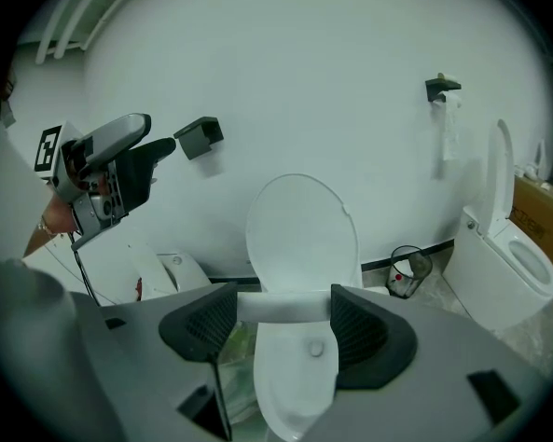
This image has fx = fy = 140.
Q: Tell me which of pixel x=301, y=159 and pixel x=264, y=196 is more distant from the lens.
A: pixel x=301, y=159
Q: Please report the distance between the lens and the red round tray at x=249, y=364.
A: no red round tray visible
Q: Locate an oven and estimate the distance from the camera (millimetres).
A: oven not found
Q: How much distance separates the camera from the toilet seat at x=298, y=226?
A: 404 millimeters
